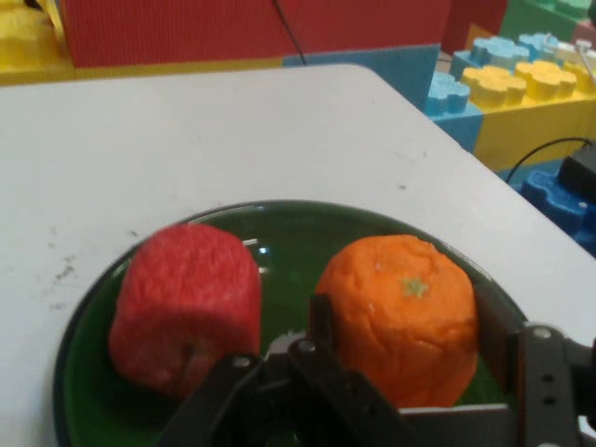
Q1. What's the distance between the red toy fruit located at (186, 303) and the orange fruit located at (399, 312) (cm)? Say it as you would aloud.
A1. Ten centimetres

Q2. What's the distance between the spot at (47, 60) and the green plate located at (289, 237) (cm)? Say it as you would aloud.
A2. Fifty-eight centimetres

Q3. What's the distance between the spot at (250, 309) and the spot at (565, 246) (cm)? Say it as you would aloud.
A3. Twenty-six centimetres

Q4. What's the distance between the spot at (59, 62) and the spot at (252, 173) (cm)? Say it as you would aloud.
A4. Forty-nine centimetres

